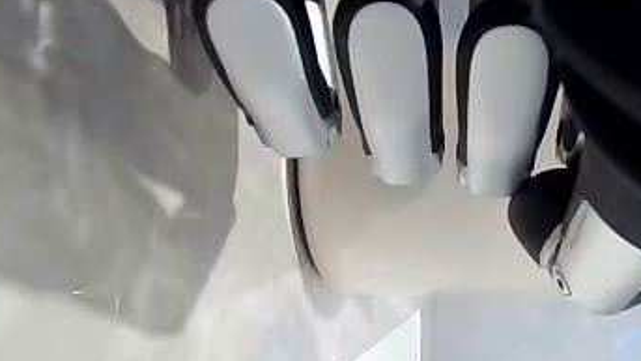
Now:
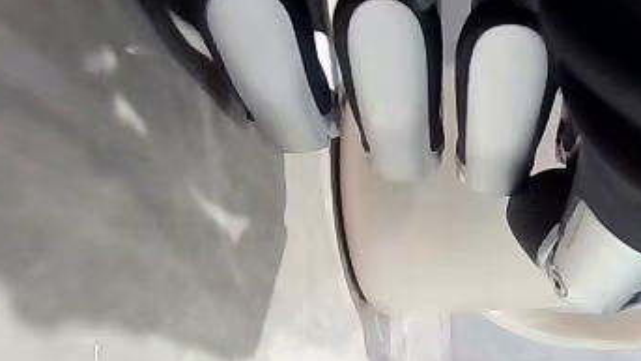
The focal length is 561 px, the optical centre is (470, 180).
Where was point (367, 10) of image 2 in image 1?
moved
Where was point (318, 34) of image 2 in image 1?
on the gripper
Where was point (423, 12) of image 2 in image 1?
on the gripper
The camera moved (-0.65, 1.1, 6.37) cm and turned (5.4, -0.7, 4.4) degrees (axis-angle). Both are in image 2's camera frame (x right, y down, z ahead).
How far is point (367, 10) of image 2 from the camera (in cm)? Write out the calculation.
In image 1: it moved, so can't triangulate
Depth ≈ 8.6 cm
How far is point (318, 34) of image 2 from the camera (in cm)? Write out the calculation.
In image 1: it moves with the camera, so can't triangulate
Depth ≈ 9.5 cm
